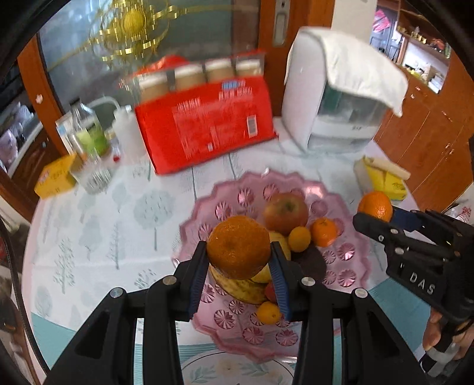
**Towing the red apple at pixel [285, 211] and the dimpled orange at pixel [239, 242] away from the lens together, is the dimpled orange at pixel [239, 242] the trailing one?**
yes

**Pulled directly away from the camera, would the dimpled orange at pixel [239, 242] lead the way ahead of the red apple?**
no

